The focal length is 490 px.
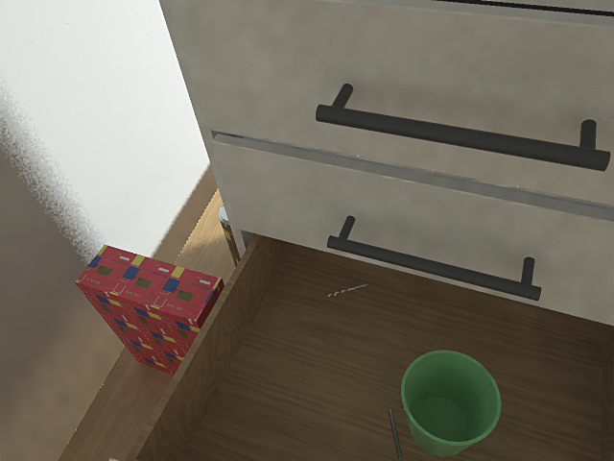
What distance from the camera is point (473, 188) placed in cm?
36.4

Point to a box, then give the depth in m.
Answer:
(150, 303), 0.545 m

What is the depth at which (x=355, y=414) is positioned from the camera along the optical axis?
51.3 cm

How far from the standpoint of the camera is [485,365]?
53.5cm

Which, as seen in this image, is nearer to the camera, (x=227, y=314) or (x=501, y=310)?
(x=227, y=314)

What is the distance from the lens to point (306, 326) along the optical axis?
585 millimetres

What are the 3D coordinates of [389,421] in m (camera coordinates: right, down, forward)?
(0.084, 0.196, 0.506)

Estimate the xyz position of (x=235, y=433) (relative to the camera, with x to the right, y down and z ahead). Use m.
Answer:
(-0.074, 0.211, 0.511)

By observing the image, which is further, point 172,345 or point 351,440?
point 172,345

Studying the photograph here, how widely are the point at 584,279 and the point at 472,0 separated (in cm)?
30.8

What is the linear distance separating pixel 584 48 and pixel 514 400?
37.6 centimetres

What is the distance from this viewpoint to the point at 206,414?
52.7 cm

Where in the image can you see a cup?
[449, 401]

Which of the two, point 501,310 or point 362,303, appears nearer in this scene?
point 501,310

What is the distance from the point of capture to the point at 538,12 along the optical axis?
0.26 m

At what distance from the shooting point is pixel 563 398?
0.51m

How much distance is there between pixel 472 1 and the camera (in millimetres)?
509

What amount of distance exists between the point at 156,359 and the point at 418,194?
1.563 ft

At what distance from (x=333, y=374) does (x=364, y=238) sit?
180 mm
